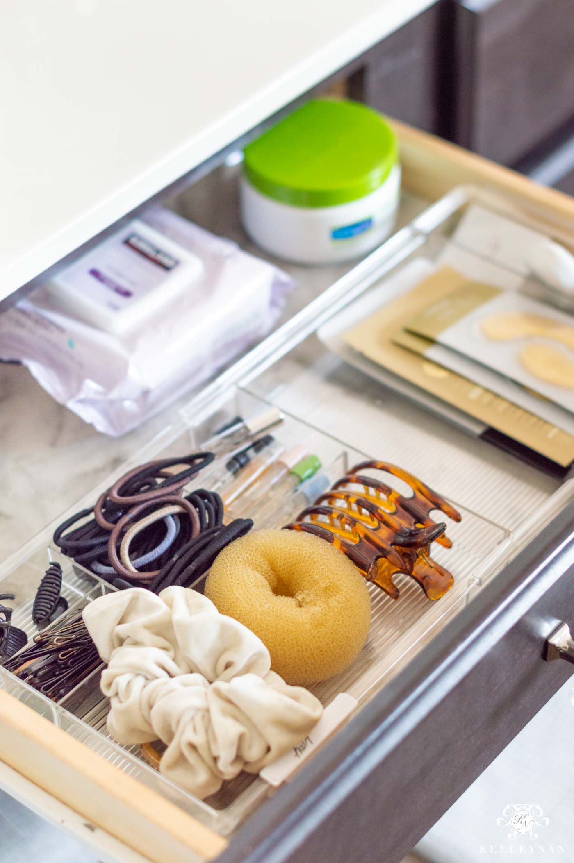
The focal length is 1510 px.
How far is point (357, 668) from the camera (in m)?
0.787
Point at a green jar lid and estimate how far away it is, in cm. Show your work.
Pixel: (323, 155)
Edges: (245, 172), (395, 139)
Apparent size = √((395 − 245)² + (172 − 139)²) = 154 px
Real size ≈ 10.4 cm
Depth = focal length × real size / apparent size = 1510 × 10.4 / 154 = 102.0 cm
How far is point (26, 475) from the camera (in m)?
0.898
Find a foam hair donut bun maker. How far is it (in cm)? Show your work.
Pixel: (294, 600)
Edges: (228, 546), (356, 654)
Apparent size = √((356 − 228)² + (654 − 546)²) = 167 px
Real size ≈ 8.5 cm
Depth = focal length × real size / apparent size = 1510 × 8.5 / 167 = 76.9 cm
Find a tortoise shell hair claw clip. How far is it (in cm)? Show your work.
Pixel: (381, 550)
Edges: (299, 515), (452, 582)
Apparent size = √((452 − 299)² + (582 − 515)²) = 167 px
Real size ≈ 8.9 cm
Depth = focal length × real size / apparent size = 1510 × 8.9 / 167 = 80.5 cm
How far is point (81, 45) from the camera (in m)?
0.919
